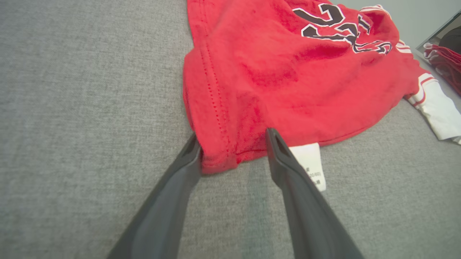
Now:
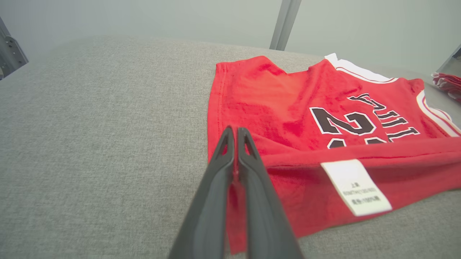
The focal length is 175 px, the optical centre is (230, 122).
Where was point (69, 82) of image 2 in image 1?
out of view
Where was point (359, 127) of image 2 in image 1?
moved
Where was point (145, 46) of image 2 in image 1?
out of view
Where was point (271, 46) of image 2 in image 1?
out of view
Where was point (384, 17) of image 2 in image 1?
out of view
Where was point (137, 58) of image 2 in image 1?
out of view
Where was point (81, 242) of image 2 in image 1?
out of view
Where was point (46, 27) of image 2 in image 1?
out of view
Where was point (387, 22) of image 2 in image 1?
out of view
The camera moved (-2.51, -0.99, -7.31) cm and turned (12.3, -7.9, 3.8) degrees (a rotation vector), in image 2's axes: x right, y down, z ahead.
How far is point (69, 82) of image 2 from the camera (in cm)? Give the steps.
In image 1: out of view, so can't triangulate
Depth by eye ≈ 22.9 cm
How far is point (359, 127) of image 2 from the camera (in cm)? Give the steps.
In image 1: it moved, so can't triangulate
Depth by eye ≈ 22.4 cm
